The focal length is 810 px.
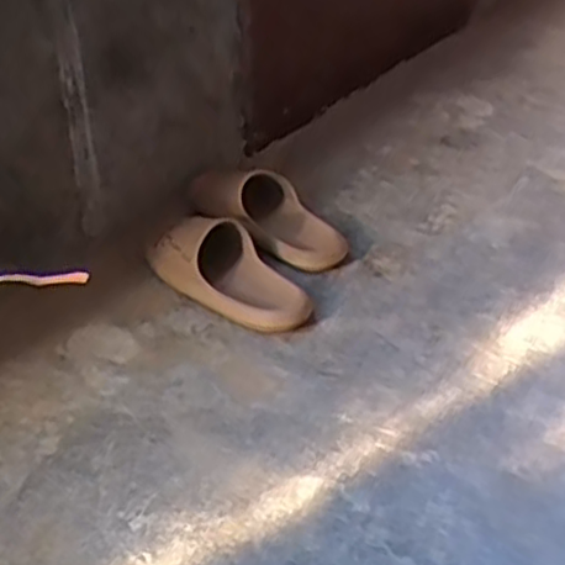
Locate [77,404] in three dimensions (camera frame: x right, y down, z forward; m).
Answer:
(-0.237, 0.140, 0.926)

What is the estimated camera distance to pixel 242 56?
3.972 feet

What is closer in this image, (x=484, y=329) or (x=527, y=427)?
(x=527, y=427)

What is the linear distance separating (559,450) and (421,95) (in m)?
0.84

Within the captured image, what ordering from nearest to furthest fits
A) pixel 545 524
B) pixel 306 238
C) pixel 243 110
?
pixel 545 524, pixel 306 238, pixel 243 110

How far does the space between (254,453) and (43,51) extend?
0.53 meters

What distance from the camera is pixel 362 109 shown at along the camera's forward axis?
146.9 centimetres

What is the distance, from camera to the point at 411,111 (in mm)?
1487

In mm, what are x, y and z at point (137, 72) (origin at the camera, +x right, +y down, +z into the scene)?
(-191, -277, 1076)

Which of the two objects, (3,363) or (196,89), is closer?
(3,363)

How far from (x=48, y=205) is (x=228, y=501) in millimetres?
475

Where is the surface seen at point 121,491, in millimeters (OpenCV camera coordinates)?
(-168, 218, 834)

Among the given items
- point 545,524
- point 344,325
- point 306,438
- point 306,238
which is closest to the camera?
point 545,524

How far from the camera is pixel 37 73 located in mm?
967

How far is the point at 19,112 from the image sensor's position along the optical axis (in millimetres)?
974

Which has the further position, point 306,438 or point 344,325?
point 344,325

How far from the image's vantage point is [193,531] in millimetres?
801

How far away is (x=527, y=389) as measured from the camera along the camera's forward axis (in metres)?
0.96

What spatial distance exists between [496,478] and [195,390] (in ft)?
1.14

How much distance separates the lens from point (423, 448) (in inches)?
34.81

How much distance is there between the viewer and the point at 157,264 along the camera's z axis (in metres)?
1.09

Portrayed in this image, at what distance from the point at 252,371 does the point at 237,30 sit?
50.6 centimetres

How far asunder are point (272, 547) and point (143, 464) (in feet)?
0.56
